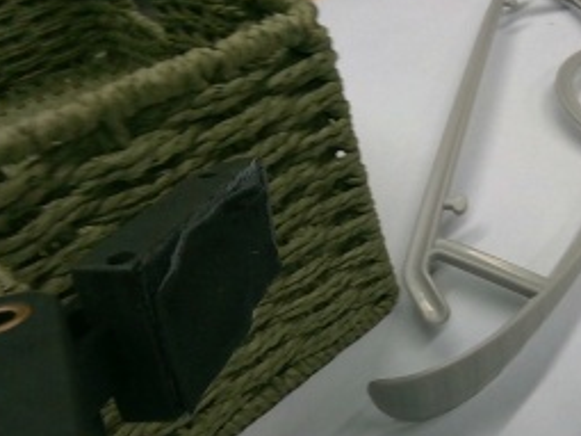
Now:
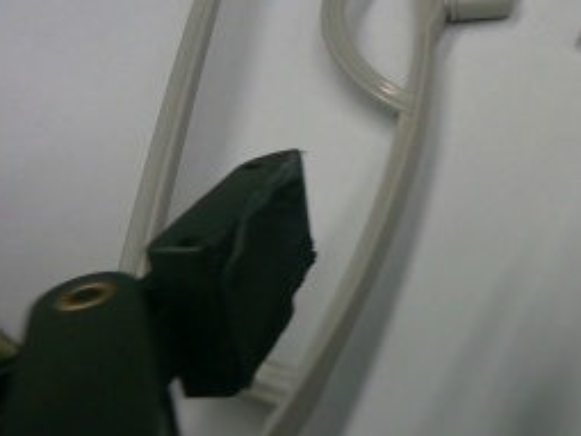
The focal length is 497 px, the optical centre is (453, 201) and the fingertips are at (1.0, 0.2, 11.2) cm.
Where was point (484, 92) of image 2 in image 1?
out of view
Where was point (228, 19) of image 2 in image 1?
[482, 83]
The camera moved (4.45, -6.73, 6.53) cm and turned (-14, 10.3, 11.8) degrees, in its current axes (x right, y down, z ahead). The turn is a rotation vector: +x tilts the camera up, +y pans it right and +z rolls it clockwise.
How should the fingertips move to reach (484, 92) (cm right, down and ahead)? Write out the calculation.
In image 1: out of view, so can't triangulate
Depth by eye ≈ 19.5 cm
Right of the camera = (x − centre x) × depth ÷ focal length = (484 − 453) × 19.5 ÷ 497 = 1.2 cm
Down from the camera = (y − centre y) × depth ÷ focal length = (92 − 201) × 19.5 ÷ 497 = -4.3 cm
Offset = (right, down, depth) − fingertips = (1.2, -4.3, 19.5) − (1.0, 0.2, 11.2) = (0.2, -4.5, 8.3) cm
Between the fingers? no
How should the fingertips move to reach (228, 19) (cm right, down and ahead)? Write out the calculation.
In image 1: (482, 83)
Lens distortion: small
Without the rotation = (482, 83) rotated by (14, -10.3, -11.8) degrees = (350, -52)
Parallax in x = 350 − 228 = 122 px
Pixels from centre = 350 − 453 = -103 px
Depth = (focal length × move right − pixels from centre × move ahead) ÷ parallax = (497 × 4.45 − (-103) × 6.53) ÷ 122 = (2211.65 − (-672.59)) ÷ 122 = 2884.24 ÷ 122 = 23.6 cm
Right of the camera = (x − centre x) × depth ÷ focal length = (228 − 453) × 23.6 ÷ 497 = -10.7 cm
Down from the camera = (y − centre y) × depth ÷ focal length = (19 − 201) × 23.6 ÷ 497 = -8.6 cm
Offset = (right, down, depth) − fingertips = (-10.7, -8.6, 23.6) − (1.0, 0.2, 11.2) = (-11.7, -8.8, 12.4) cm
Between the fingers? no
